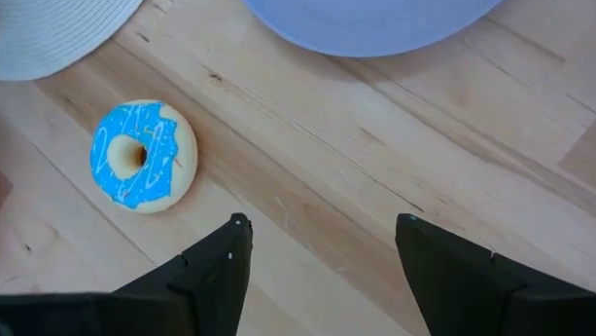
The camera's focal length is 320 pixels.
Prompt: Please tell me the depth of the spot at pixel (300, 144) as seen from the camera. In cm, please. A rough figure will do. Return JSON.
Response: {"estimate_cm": 22}

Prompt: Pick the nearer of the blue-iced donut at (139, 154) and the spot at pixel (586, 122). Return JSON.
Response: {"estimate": "spot at pixel (586, 122)"}

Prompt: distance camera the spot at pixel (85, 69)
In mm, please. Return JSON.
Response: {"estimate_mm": 270}

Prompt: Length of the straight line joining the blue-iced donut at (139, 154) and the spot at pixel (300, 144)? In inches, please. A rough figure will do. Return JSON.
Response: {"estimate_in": 5}

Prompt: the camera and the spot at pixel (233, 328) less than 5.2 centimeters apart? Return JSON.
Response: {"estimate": false}

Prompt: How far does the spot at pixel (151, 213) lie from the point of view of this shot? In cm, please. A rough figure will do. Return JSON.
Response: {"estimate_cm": 25}

